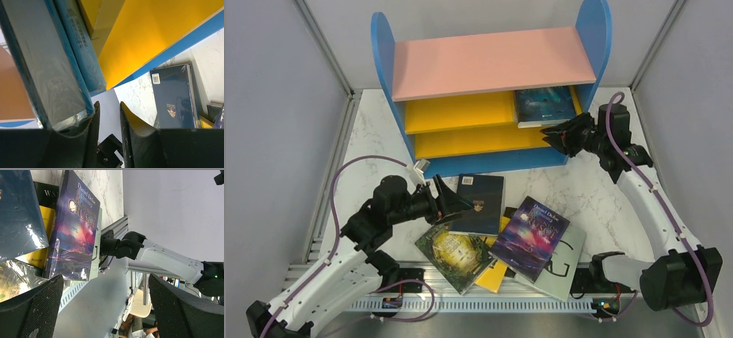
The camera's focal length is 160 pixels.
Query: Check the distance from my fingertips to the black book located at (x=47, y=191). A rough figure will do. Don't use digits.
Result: Ten inches
